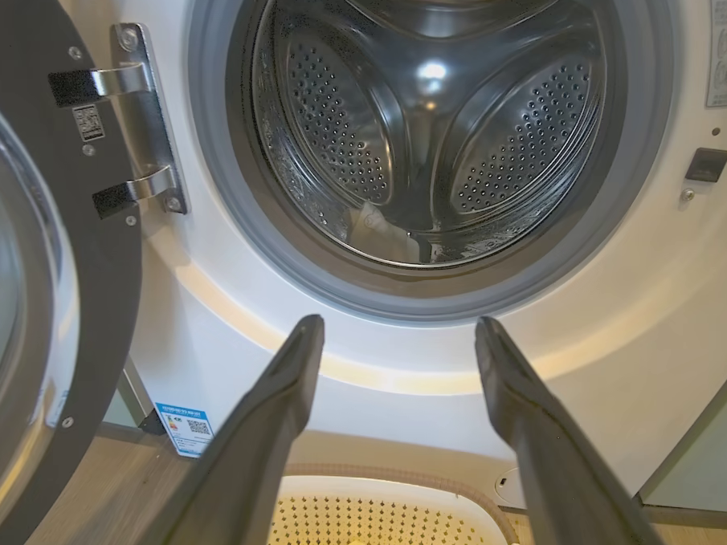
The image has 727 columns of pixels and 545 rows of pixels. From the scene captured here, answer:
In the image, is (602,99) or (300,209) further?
(300,209)

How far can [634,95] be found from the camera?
22.4 centimetres

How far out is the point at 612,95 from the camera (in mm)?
234

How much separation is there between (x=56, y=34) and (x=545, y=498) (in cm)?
31.3

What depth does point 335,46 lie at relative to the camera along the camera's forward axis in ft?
1.02

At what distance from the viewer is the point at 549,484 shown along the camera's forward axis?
0.200 ft

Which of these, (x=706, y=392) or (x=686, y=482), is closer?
(x=706, y=392)

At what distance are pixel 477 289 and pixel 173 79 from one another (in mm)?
284

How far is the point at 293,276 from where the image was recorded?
1.206 ft

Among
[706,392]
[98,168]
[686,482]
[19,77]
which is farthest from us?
[686,482]

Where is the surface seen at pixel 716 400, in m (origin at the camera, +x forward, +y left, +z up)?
(0.324, -0.323, -0.119)

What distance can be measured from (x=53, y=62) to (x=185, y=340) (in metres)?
0.27

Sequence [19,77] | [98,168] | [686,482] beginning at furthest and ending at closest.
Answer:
[686,482] → [98,168] → [19,77]

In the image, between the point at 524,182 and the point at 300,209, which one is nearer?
the point at 524,182

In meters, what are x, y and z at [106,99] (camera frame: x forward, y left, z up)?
(0.266, 0.167, 0.113)

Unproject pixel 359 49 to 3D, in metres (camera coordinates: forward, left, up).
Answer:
(0.310, 0.003, 0.176)

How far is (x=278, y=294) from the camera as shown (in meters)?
0.38

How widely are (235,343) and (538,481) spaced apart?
383 millimetres

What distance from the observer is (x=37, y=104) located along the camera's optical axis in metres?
0.22

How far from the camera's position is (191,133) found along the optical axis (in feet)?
1.01

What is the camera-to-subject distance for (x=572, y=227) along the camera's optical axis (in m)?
0.28

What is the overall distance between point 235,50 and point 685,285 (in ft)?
1.21

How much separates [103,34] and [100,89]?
0.151 feet
